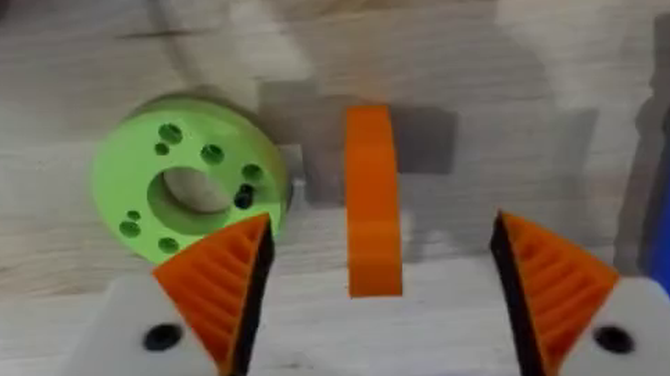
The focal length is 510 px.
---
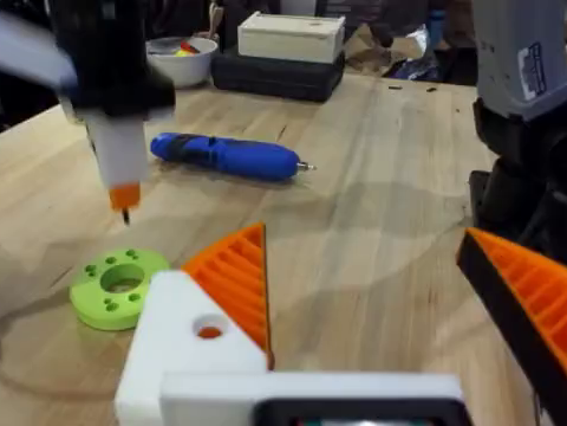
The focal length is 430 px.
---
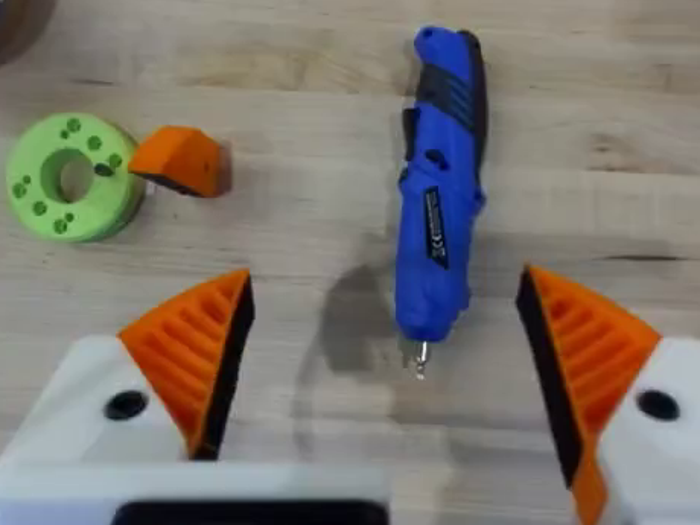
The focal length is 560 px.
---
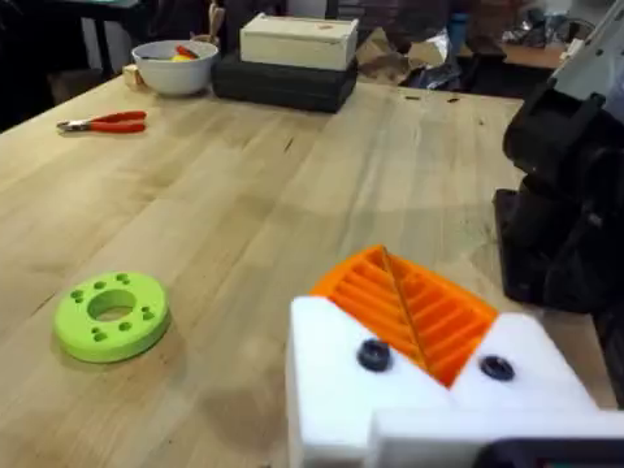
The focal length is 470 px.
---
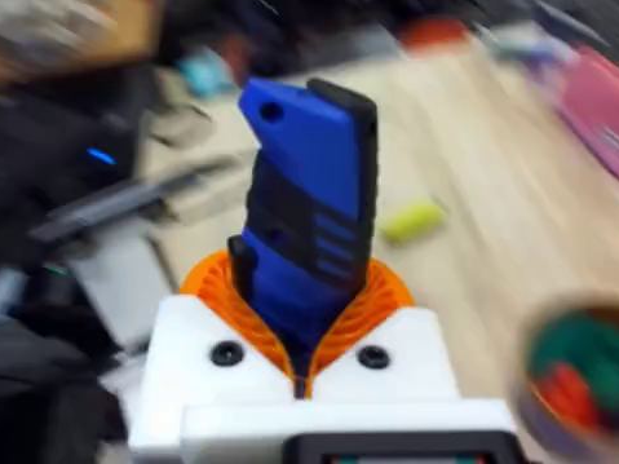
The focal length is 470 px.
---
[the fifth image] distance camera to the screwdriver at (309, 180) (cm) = 15.7
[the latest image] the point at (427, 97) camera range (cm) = 82.1
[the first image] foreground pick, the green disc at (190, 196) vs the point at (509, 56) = point at (509, 56)
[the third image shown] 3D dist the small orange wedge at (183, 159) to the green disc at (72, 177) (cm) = 11.8
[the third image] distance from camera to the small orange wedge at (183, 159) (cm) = 33.8
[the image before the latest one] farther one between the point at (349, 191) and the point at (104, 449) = point at (349, 191)
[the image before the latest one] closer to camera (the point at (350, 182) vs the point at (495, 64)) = point at (350, 182)
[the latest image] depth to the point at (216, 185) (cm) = 75.3
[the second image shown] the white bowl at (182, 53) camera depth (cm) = 86.4
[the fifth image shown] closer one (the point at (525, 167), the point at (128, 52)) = point at (525, 167)
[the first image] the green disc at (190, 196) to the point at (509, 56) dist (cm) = 16.8
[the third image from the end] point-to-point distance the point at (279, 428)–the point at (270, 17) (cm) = 29.1
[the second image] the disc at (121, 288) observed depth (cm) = 38.8
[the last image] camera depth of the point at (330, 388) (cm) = 12.6
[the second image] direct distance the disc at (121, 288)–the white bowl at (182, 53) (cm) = 61.7
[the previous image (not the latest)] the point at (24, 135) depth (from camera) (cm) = 67.3
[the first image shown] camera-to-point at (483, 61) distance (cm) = 22.6
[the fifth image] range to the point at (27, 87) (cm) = 99.5
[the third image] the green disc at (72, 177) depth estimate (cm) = 40.5
